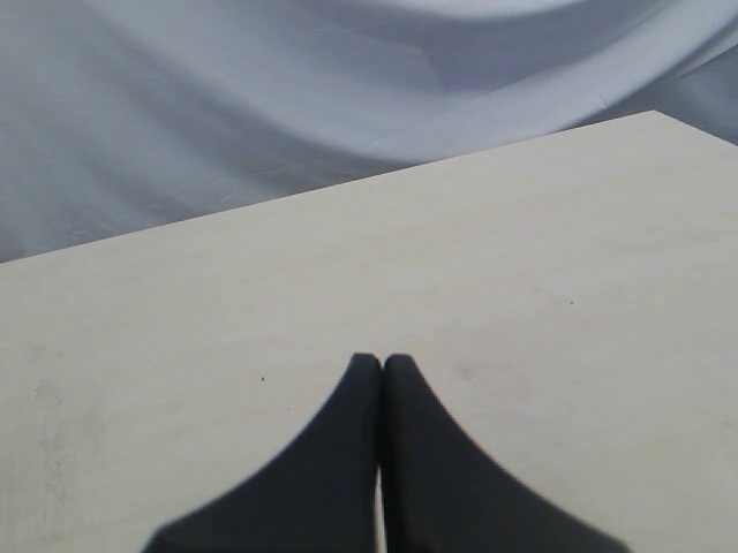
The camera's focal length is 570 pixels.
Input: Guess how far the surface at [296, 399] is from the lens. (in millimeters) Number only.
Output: 394
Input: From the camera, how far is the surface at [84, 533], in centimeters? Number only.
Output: 33.2
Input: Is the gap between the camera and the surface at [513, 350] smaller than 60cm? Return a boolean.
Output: True
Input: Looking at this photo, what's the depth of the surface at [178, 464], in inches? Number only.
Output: 14.3
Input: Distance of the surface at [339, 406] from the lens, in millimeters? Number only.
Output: 94
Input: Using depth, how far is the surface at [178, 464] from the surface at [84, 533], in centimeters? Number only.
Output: 6.1
